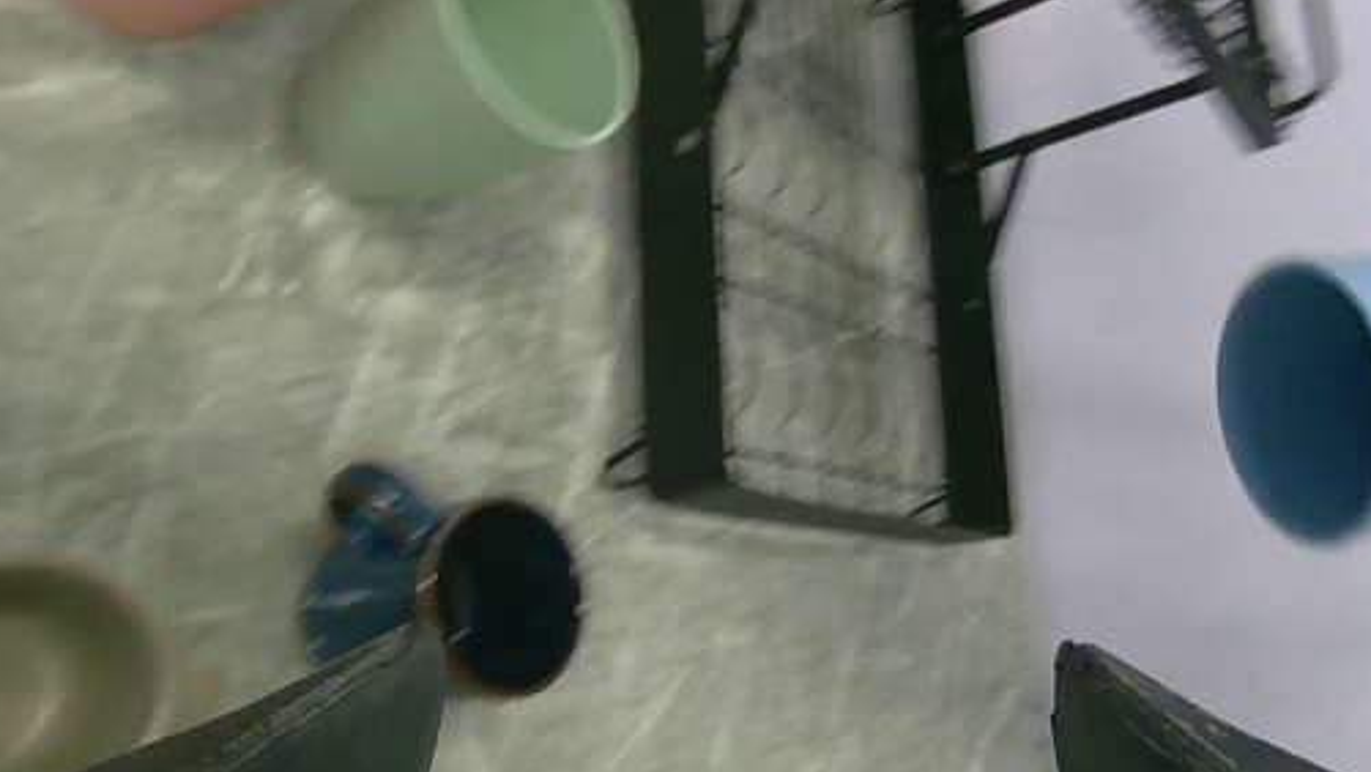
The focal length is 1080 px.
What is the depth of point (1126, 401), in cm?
85.6
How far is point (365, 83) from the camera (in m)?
0.338
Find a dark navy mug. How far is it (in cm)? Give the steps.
Pixel: (480, 570)
Endpoints: (324, 558), (578, 615)
Size in pixels = sqrt((578 - 324)^2 + (615 - 558)^2) = 260 px
True size: about 8.4 cm
Distance = focal length * true size / size in pixels = 1080 * 8.4 / 260 = 34.9 cm
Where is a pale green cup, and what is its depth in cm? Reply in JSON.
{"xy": [493, 17], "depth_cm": 36.7}
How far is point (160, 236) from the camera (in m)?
0.336
